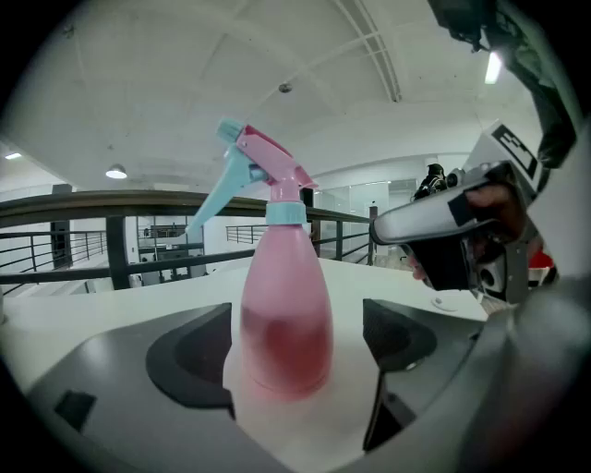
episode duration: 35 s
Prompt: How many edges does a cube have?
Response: 12 edges

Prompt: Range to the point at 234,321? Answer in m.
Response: 0.209

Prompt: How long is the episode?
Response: The episode is 35 s long.

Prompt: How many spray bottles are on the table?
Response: There is one spray bottle.

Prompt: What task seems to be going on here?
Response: Grasping a spray bottle

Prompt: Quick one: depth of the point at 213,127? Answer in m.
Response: 2.294

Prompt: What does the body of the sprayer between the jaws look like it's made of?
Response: It looks like translucent plastic.

